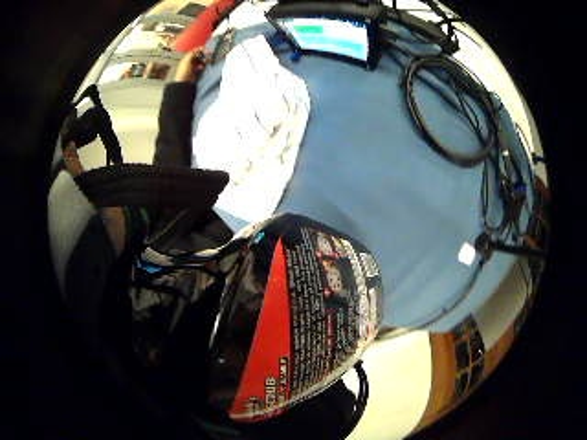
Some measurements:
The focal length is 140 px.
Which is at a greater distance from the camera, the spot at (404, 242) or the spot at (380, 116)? Farther: the spot at (404, 242)
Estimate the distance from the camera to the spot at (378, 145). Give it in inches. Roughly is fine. Maybe 6 inches.
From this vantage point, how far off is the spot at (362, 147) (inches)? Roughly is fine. Its depth is about 6 inches.
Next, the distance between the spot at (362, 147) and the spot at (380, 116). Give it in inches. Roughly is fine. Just about 2 inches.
